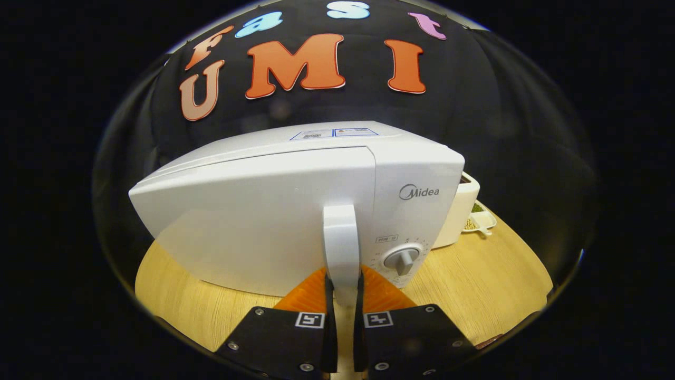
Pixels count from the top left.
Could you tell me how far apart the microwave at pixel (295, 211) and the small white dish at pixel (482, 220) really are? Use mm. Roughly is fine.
463 mm
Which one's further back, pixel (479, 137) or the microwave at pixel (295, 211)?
pixel (479, 137)
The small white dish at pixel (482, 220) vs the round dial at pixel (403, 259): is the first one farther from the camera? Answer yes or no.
yes
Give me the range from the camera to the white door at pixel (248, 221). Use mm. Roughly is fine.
121 mm
